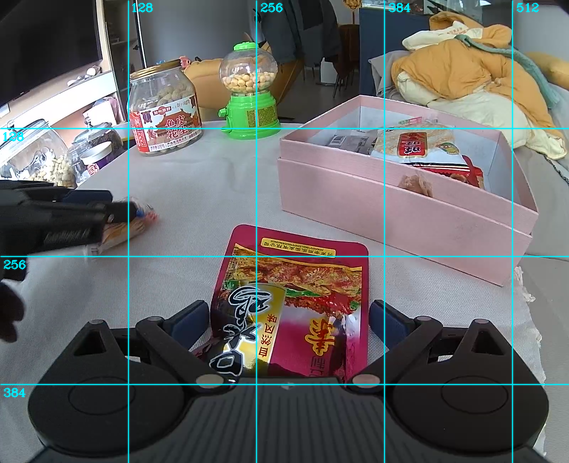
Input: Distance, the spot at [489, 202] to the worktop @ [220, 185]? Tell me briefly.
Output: roughly 24.0 cm
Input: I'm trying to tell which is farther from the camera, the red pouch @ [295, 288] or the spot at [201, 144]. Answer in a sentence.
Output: The spot at [201, 144] is the farther one.
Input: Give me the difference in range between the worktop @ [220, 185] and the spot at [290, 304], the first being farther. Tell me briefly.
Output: Around 13.9 cm deeper.
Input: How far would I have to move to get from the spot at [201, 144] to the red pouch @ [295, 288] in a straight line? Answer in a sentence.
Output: It comes to 31.3 cm.
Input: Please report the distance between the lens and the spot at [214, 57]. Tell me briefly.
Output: 304.1 cm or so.
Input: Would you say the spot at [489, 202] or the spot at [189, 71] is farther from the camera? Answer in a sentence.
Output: The spot at [189, 71] is the farther one.
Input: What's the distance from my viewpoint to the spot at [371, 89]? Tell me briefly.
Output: Somewhere near 125.9 cm.
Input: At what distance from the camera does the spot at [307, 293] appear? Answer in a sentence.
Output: That's 13.2 cm.
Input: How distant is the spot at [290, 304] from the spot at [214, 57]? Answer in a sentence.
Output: It comes to 407.6 cm.
